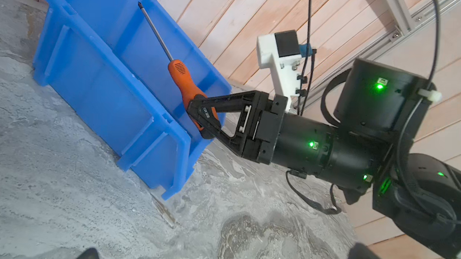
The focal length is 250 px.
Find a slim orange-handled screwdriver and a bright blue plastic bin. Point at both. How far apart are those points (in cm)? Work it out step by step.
Slim orange-handled screwdriver: pixel (180, 76), depth ≈ 28.5 cm
Bright blue plastic bin: pixel (91, 81), depth ≈ 27.0 cm
Offset across the image ≈ 9.4 cm
Depth offset = 28.5 - 27.0 = 1.5 cm
Distance = √(offset across the image² + depth offset²) = √(9.4² + 1.5²) = 9.5 cm
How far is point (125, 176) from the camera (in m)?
0.311
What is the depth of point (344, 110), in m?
0.239
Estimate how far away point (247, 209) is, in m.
0.430
